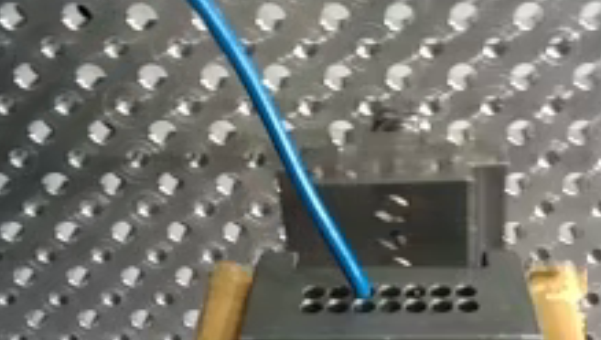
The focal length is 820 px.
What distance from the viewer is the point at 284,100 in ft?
0.977

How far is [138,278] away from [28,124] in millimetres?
76

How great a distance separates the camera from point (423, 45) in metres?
0.285

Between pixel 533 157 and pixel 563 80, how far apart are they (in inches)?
1.25

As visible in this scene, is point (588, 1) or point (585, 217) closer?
point (588, 1)

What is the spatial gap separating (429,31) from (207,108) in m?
0.085

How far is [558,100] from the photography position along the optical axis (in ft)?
0.947

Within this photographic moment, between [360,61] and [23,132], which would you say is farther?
[23,132]

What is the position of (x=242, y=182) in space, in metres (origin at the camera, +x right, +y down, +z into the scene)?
(-0.022, 0.005, 0.316)

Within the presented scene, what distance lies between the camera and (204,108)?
11.93 inches

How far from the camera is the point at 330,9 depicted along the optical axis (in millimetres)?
281

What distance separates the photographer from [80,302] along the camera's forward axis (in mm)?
350

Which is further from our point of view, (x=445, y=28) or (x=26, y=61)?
(x=26, y=61)

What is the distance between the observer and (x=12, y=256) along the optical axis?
341 millimetres

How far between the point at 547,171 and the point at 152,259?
15.9cm

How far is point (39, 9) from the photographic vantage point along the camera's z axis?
0.952 feet

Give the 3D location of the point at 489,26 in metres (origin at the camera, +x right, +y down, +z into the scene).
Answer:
(0.064, -0.049, 0.277)
